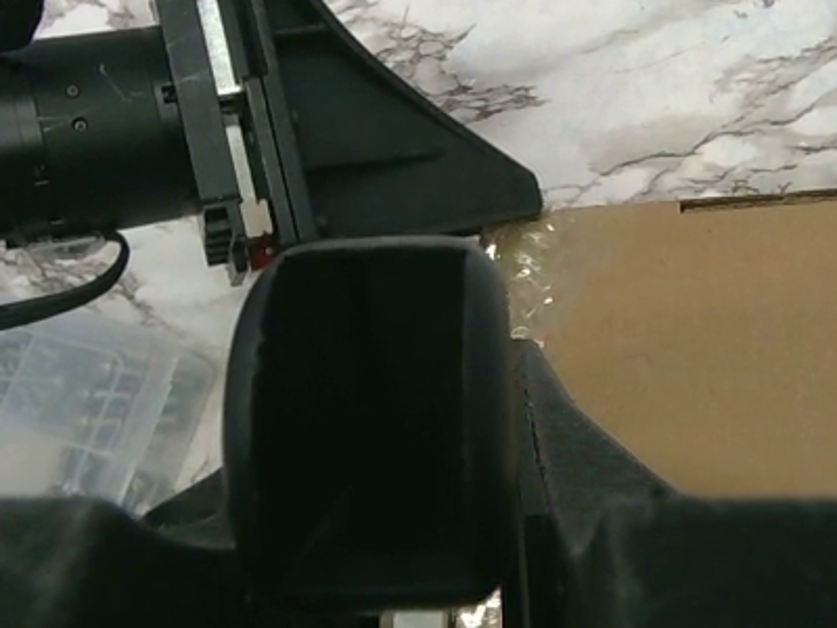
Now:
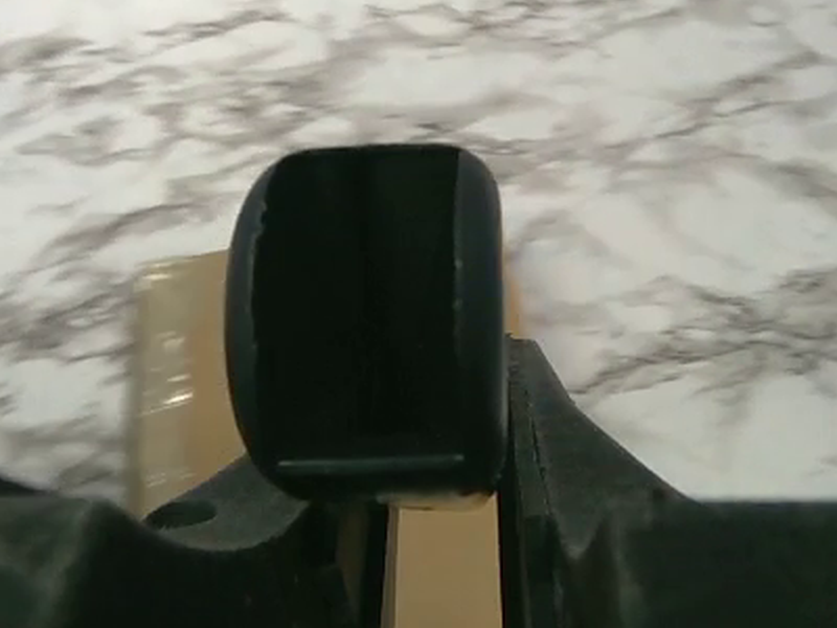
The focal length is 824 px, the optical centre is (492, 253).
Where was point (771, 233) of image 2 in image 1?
out of view
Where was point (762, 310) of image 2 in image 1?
out of view
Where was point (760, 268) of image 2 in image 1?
out of view
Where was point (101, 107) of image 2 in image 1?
out of view
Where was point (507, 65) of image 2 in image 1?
out of view
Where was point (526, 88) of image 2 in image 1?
out of view
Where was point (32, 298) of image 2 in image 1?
hidden
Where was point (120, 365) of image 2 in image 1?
hidden
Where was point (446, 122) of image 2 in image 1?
out of view
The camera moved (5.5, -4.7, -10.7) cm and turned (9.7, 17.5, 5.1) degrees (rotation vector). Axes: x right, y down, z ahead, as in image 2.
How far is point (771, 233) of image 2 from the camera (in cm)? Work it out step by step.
Same point in image 1: out of view, so can't triangulate
Depth ~ 46.9 cm
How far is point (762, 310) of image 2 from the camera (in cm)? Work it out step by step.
Same point in image 1: out of view, so can't triangulate
Depth ~ 44.4 cm
